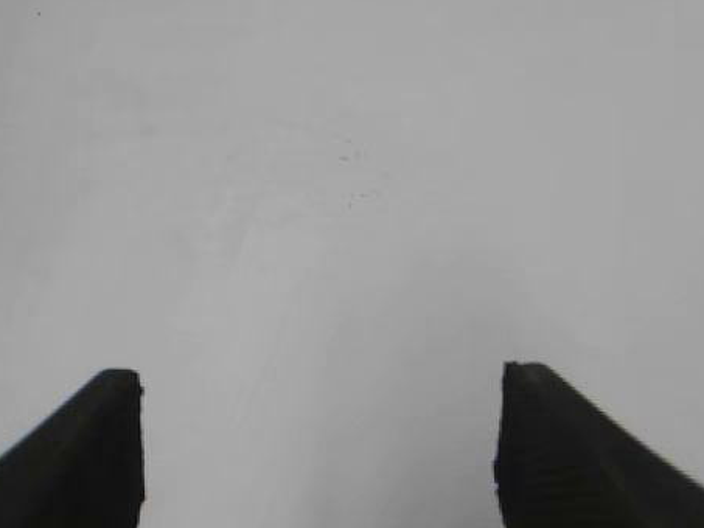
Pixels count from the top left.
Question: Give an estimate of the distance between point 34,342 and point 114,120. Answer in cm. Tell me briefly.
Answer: Measured point to point, point 34,342 and point 114,120 are 16.4cm apart.

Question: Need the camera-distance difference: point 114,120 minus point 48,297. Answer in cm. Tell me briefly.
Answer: Relative to point 48,297, point 114,120 is further back by 8.1cm.

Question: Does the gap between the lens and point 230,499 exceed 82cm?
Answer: Nope.

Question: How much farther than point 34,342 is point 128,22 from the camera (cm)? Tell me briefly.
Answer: The range offset of point 128,22 beyond point 34,342 is 15.7cm.

